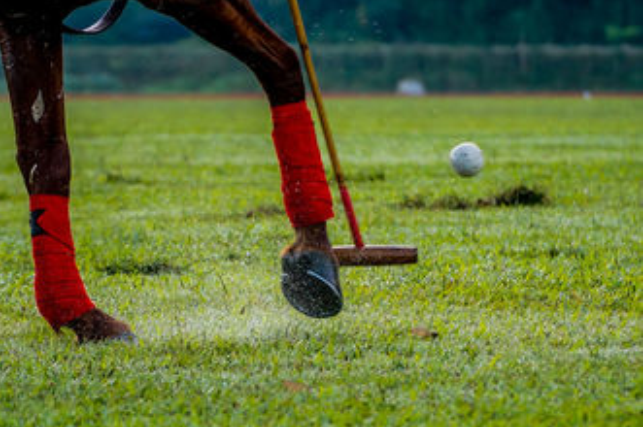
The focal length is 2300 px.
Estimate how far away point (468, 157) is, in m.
20.562
